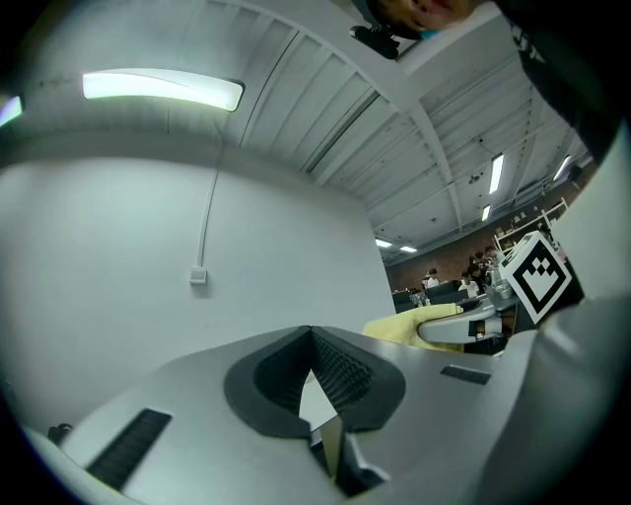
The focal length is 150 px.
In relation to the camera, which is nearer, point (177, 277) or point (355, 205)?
point (177, 277)

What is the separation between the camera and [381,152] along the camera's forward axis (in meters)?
1.459

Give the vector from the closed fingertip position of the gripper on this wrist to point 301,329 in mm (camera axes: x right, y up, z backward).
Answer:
(-17, -1, 11)

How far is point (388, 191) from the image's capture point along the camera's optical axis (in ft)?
6.988

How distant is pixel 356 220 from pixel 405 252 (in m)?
4.024

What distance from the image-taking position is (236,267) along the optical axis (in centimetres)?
79.6

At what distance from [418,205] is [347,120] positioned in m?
2.317

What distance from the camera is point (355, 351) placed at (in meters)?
0.071

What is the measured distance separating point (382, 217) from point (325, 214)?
181.7 centimetres

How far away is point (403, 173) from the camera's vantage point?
1769 mm

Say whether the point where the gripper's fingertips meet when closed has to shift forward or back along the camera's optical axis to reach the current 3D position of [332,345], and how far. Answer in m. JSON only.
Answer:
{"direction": "back", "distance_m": 0.029}

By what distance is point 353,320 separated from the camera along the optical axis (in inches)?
46.20

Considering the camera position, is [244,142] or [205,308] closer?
[205,308]

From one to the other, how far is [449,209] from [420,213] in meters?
0.890

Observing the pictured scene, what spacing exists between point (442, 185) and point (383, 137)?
5.258ft

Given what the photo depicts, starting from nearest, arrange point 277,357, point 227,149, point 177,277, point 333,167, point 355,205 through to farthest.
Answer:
point 277,357
point 177,277
point 227,149
point 333,167
point 355,205

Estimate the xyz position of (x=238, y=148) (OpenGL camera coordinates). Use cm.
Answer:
(-69.3, 96.3, -111.9)

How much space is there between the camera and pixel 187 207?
0.724 metres

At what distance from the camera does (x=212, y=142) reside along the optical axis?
970mm

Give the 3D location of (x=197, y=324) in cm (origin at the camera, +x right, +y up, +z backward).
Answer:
(-55.7, -34.7, -56.9)

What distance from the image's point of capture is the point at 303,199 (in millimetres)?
1370

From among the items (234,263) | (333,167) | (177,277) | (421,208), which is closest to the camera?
(177,277)

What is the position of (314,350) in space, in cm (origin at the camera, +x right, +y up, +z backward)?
(0.0, -7.1, -9.7)

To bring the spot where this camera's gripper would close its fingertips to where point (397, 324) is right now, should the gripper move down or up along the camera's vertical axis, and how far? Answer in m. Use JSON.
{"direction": "down", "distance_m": 0.046}

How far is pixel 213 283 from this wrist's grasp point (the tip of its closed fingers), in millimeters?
796

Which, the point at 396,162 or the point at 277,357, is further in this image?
the point at 396,162

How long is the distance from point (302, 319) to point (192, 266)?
702mm
